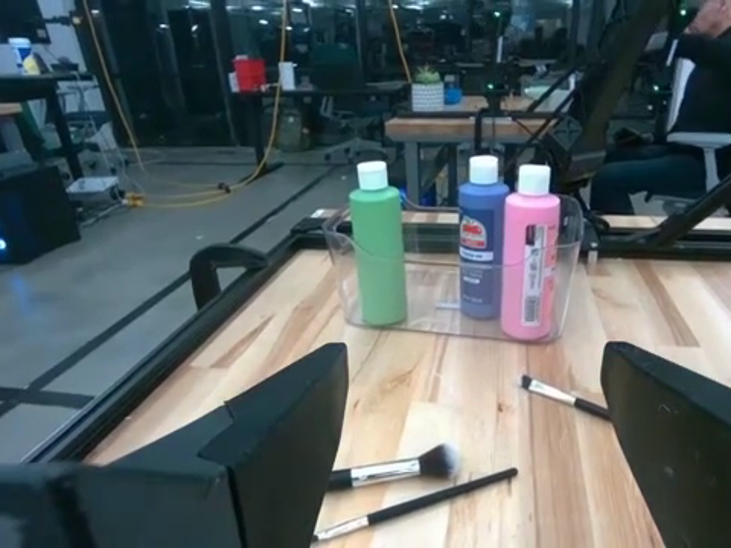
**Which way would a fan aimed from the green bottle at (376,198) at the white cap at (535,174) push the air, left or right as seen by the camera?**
right

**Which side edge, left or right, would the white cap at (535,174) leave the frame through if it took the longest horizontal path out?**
left

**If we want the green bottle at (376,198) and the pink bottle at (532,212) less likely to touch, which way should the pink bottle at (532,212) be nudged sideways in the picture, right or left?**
right

